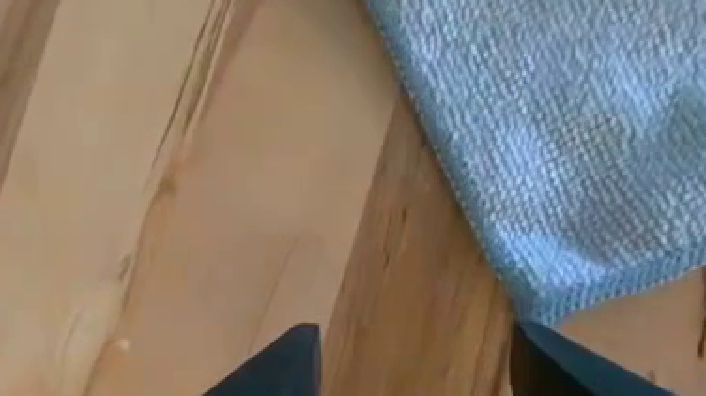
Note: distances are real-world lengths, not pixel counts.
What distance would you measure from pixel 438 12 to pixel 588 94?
0.040 metres

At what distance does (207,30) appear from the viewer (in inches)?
5.98

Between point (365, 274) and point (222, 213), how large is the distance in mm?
37

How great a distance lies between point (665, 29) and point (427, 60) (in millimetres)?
55

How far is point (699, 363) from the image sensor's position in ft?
0.427

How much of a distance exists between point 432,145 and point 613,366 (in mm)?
71

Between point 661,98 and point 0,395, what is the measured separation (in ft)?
0.561

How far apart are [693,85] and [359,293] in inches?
3.52

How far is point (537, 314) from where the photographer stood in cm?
13.2

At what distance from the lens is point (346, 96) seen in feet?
0.480

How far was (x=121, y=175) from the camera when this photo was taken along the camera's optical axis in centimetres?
14.9

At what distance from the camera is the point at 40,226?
0.150 meters

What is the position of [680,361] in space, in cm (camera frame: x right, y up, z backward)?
(7.2, -3.6, -13.1)

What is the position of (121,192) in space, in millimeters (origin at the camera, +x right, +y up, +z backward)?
(-56, 1, -149)

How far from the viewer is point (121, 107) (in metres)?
0.152

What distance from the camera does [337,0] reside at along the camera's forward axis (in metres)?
0.150

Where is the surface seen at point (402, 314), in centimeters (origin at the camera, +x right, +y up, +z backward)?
(1.1, -2.7, -13.8)

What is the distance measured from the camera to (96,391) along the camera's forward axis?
0.143 metres
